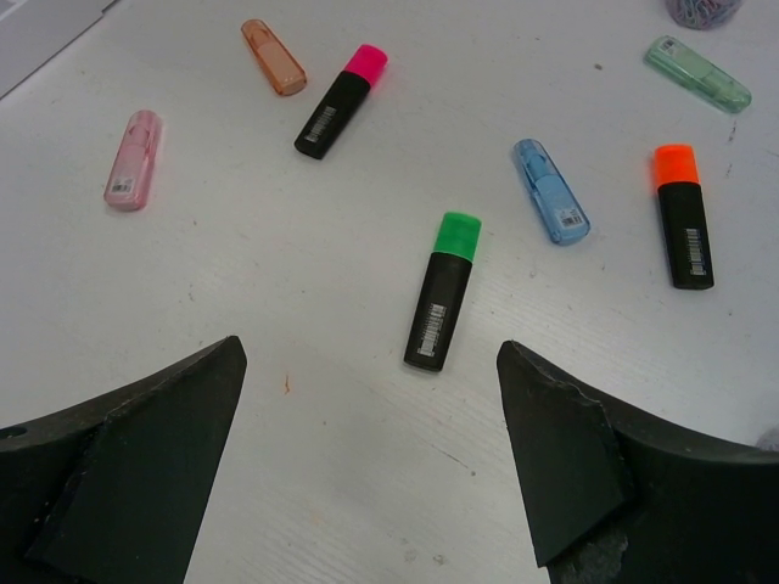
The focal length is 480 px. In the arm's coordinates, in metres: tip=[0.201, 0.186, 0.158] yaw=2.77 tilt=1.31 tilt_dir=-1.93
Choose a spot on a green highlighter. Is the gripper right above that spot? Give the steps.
Green highlighter: pixel (670, 55)
Going straight down, the gripper lands at: (389, 426)
Gap right in the picture ≈ 0.216 m
Gap up in the picture ≈ 0.280 m
Picture right, in the arm's axes = (cos(yaw), sin(yaw)) = (cos(2.77), sin(2.77)) = (-0.932, 0.363)
Picture up, in the arm's axes = (-sin(yaw), cos(yaw)) = (-0.363, -0.932)
Move = gap right · picture right + gap up · picture up = 0.216 · (-0.932, 0.363) + 0.280 · (-0.363, -0.932) = (-0.303, -0.183) m
New position = tip + move = (0.201, 0.186) + (-0.303, -0.183) = (-0.102, 0.003) m
Length of the move = √((-0.303)² + (-0.183)²) = 0.354 m
Lined up (within 0.02 m)? 0.354 ≥ 0.02, so no
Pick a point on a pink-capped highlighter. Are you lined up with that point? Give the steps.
Pink-capped highlighter: pixel (128, 185)
Going straight down, the gripper lands at: (389, 426)
Gap right in the picture ≈ -0.184 m
Gap up in the picture ≈ 0.160 m
Picture right, in the arm's axes = (cos(yaw), sin(yaw)) = (cos(2.77), sin(2.77)) = (-0.932, 0.363)
Picture up, in the arm's axes = (-sin(yaw), cos(yaw)) = (-0.363, -0.932)
Move = gap right · picture right + gap up · picture up = -0.184 · (-0.932, 0.363) + 0.160 · (-0.363, -0.932) = (0.113, -0.216) m
New position = tip + move = (0.201, 0.186) + (0.113, -0.216) = (0.314, -0.030) m
Length of the move = √(0.113² + (-0.216)²) = 0.244 m
Lined up (within 0.02 m)? 0.244 ≥ 0.02, so no
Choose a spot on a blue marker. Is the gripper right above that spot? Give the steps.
Blue marker: pixel (564, 218)
Going straight down, the gripper lands at: (389, 426)
Gap right in the picture ≈ 0.115 m
Gap up in the picture ≈ 0.132 m
Picture right, in the arm's axes = (cos(yaw), sin(yaw)) = (cos(2.77), sin(2.77)) = (-0.932, 0.363)
Picture up, in the arm's axes = (-sin(yaw), cos(yaw)) = (-0.363, -0.932)
Move = gap right · picture right + gap up · picture up = 0.115 · (-0.932, 0.363) + 0.132 · (-0.363, -0.932) = (-0.155, -0.081) m
New position = tip + move = (0.201, 0.186) + (-0.155, -0.081) = (0.046, 0.105) m
Length of the move = √((-0.155)² + (-0.081)²) = 0.175 m
Lined up (within 0.02 m)? 0.175 ≥ 0.02, so no
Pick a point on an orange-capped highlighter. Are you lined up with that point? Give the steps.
Orange-capped highlighter: pixel (285, 73)
Going straight down, the gripper lands at: (389, 426)
Gap right in the picture ≈ -0.082 m
Gap up in the picture ≈ 0.263 m
Picture right, in the arm's axes = (cos(yaw), sin(yaw)) = (cos(2.77), sin(2.77)) = (-0.932, 0.363)
Picture up, in the arm's axes = (-sin(yaw), cos(yaw)) = (-0.363, -0.932)
Move = gap right · picture right + gap up · picture up = -0.082 · (-0.932, 0.363) + 0.263 · (-0.363, -0.932) = (-0.019, -0.275) m
New position = tip + move = (0.201, 0.186) + (-0.019, -0.275) = (0.182, -0.089) m
Length of the move = √((-0.019)² + (-0.275)²) = 0.276 m
Lined up (within 0.02 m)? 0.276 ≥ 0.02, so no
